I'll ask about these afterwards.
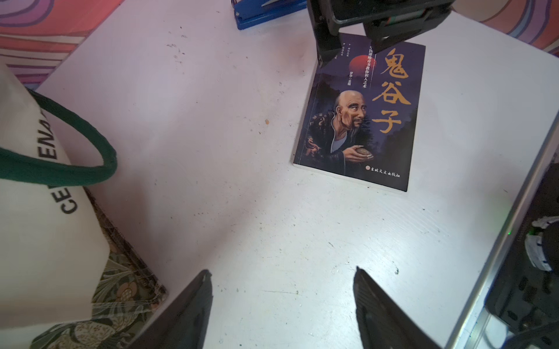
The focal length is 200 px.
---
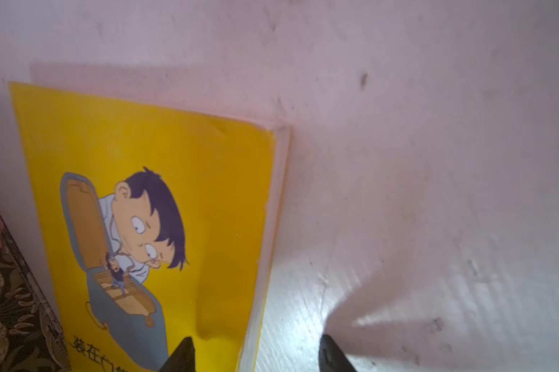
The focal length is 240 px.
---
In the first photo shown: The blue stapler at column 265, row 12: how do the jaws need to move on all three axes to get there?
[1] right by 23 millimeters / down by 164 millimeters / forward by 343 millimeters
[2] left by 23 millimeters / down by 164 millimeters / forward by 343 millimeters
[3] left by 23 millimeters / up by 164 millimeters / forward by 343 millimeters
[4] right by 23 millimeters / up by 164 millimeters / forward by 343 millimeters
3
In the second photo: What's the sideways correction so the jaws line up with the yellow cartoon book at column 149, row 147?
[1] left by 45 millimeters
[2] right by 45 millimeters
1
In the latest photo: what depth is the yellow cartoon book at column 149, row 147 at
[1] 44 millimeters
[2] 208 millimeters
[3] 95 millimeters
3
